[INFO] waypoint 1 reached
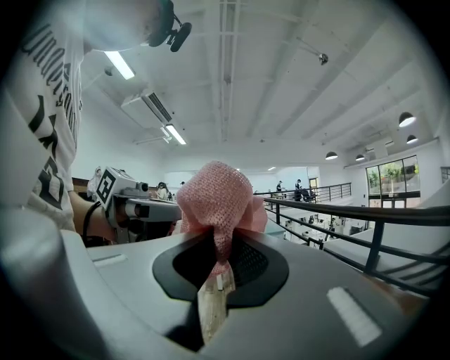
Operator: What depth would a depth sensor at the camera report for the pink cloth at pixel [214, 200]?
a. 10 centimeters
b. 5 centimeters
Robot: a
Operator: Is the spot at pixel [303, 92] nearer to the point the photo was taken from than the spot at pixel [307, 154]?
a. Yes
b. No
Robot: a
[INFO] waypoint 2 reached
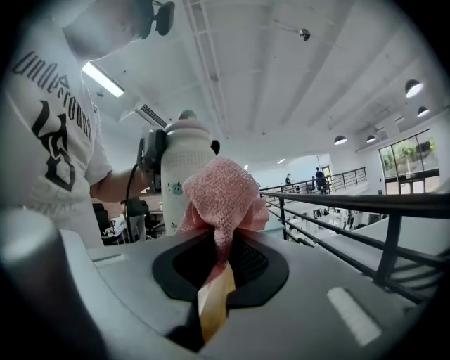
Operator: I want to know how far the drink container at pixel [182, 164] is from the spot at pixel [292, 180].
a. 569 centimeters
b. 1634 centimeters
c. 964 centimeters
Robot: a
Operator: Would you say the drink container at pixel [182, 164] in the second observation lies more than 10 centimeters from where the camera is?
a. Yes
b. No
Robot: a
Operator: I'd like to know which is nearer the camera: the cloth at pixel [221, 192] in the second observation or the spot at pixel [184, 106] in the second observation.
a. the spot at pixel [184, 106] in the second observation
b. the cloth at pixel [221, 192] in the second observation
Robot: b
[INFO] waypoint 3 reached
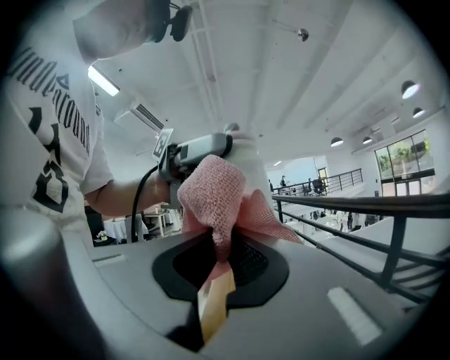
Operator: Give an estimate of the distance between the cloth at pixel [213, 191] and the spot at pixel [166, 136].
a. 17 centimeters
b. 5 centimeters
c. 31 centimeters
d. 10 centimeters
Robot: a
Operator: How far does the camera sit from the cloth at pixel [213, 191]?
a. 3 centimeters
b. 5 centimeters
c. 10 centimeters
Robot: c
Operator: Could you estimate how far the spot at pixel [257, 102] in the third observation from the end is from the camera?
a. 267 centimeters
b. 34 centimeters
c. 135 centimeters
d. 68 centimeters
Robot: a
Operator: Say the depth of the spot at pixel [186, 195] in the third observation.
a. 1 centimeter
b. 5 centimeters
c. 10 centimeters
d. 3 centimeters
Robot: c
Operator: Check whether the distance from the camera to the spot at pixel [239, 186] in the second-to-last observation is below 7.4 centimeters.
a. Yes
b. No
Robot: b
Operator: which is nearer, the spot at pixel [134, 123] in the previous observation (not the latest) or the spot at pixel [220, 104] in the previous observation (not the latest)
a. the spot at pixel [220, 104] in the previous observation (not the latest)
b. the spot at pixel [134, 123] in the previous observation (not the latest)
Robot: b
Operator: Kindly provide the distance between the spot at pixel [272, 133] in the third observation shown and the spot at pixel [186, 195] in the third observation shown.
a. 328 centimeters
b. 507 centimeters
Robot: b
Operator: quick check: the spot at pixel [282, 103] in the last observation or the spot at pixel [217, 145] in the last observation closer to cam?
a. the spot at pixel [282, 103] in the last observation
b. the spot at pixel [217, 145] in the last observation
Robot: b
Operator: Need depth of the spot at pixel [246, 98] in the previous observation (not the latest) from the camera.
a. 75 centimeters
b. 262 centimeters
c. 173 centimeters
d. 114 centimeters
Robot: b
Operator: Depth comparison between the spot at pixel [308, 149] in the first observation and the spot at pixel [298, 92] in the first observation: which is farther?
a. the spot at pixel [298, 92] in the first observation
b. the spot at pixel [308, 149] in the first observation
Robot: b
